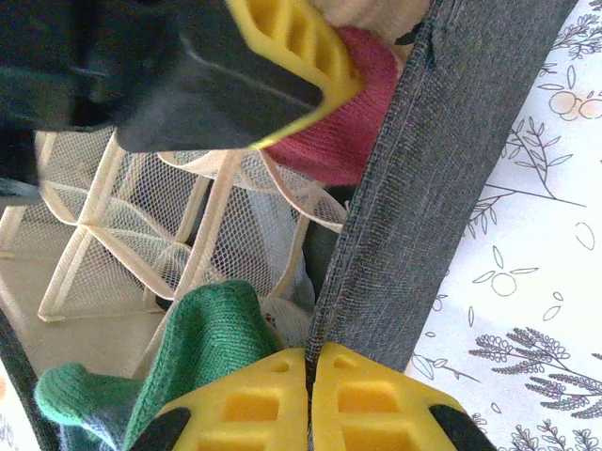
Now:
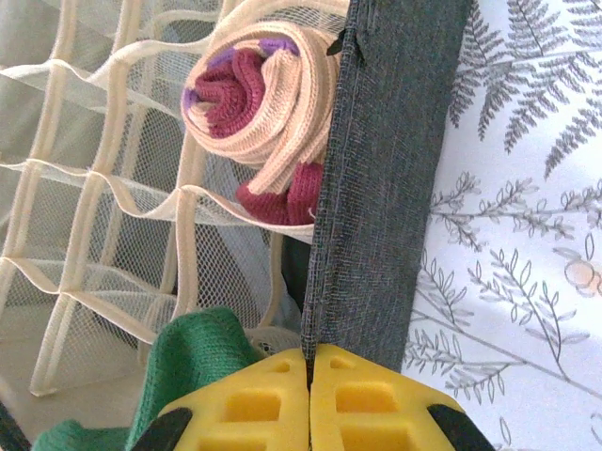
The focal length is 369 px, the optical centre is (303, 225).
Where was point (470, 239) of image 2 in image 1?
hidden
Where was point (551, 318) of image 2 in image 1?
[538, 147]
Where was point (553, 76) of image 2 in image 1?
out of view
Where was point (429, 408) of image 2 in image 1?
on the gripper
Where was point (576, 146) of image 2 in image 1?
out of view
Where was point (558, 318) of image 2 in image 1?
[544, 146]
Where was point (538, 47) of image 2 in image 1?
out of view
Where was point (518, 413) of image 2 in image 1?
[510, 238]
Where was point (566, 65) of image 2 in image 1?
out of view
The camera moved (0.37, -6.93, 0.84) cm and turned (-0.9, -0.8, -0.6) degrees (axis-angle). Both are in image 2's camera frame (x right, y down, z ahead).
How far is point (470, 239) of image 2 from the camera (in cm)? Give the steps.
Match in image 1: hidden, so can't triangulate
Depth by eye ≈ 15.9 cm
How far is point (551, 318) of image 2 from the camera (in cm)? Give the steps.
Match in image 1: (538, 147)
Lens distortion: small
Corrected for the turn = (538, 147) rotated by (0.9, 0.8, 0.6) degrees = (547, 143)
Disparity in y = 143 − 318 = -175 px
Pixels from centre = 143 − 225 = -82 px
Depth = (focal length × move down − pixels from centre × move ahead) / disparity = (369 × (-6.93) − (-82) × 0.84) / (-175) = (-2557.17 − (-68.88)) / (-175) = -2488.29 / (-175) = 14.2 cm
